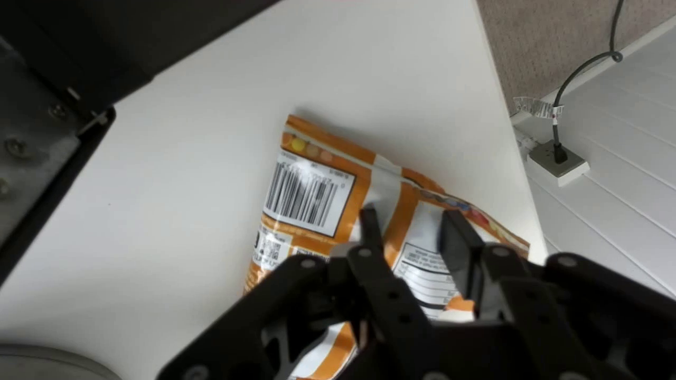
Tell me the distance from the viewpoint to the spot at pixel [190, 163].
16.4 cm
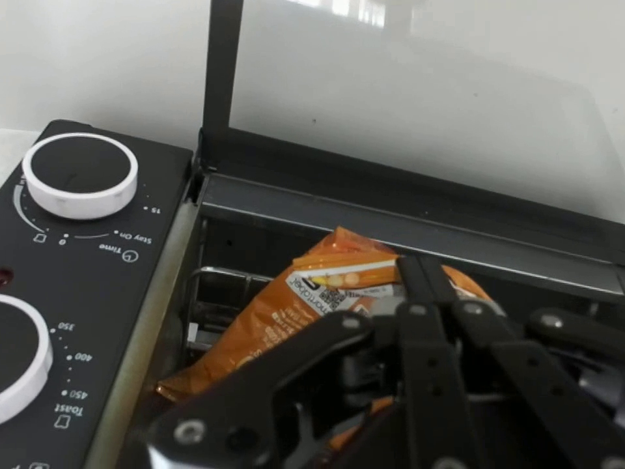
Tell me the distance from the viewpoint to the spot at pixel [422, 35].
19.9 cm
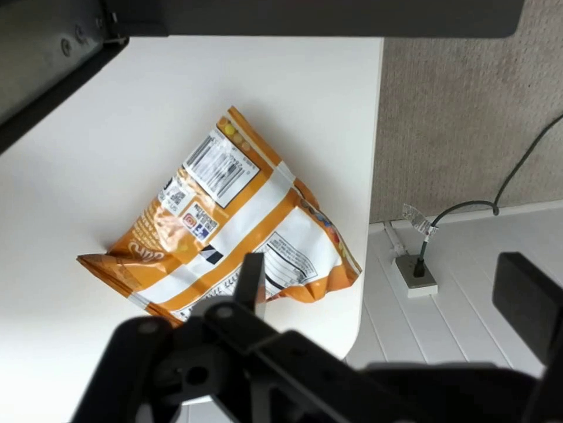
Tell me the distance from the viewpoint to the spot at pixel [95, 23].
18.4 cm
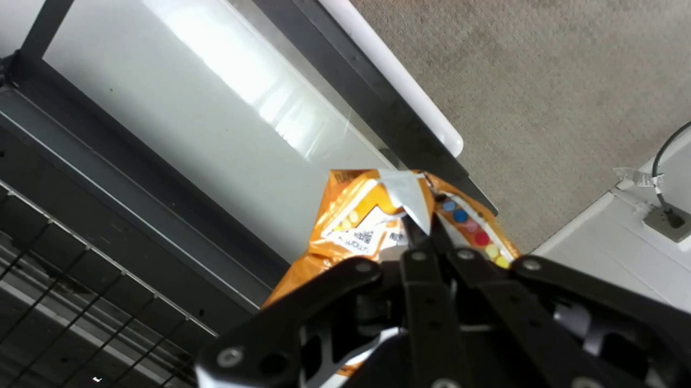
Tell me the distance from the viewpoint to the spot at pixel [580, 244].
112.7 cm
